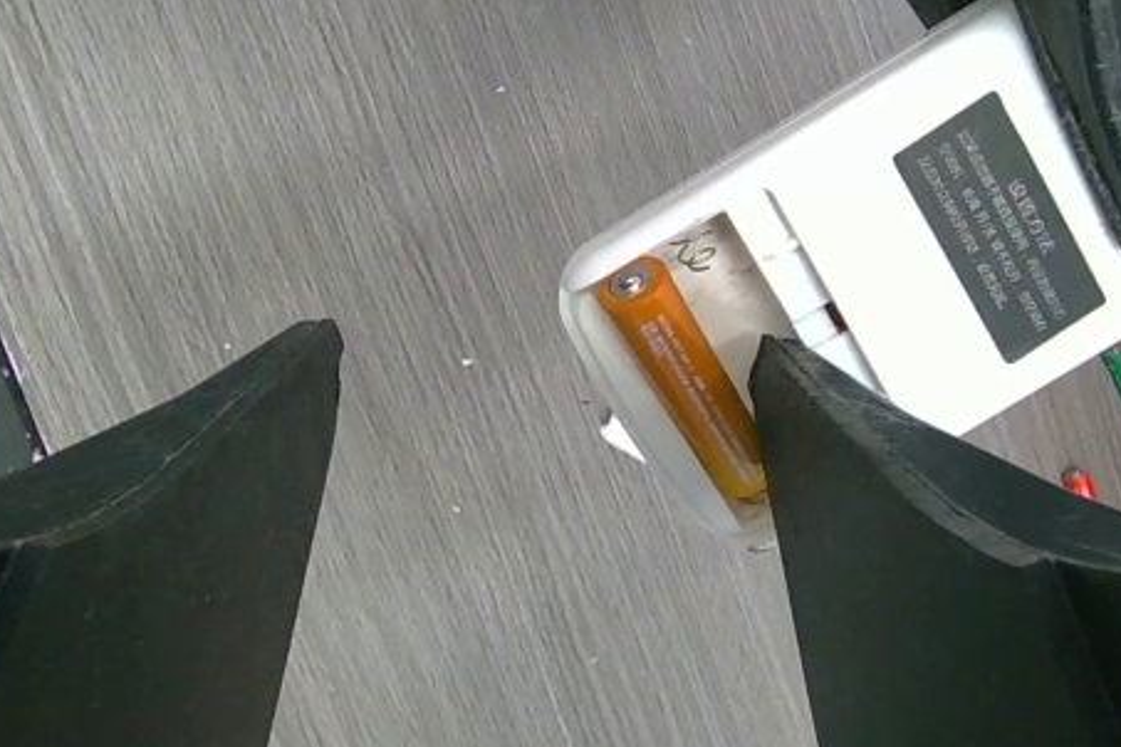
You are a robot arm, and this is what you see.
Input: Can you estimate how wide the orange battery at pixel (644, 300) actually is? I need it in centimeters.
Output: 1.1 cm
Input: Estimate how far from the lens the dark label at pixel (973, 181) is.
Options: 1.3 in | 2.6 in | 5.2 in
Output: 5.2 in
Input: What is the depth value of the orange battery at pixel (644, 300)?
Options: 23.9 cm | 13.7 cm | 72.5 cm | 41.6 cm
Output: 13.7 cm
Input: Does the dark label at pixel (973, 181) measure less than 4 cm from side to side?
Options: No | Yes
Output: Yes
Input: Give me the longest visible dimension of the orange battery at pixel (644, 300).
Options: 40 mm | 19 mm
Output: 40 mm
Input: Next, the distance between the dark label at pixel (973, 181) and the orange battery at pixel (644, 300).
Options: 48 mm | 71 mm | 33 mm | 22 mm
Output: 48 mm
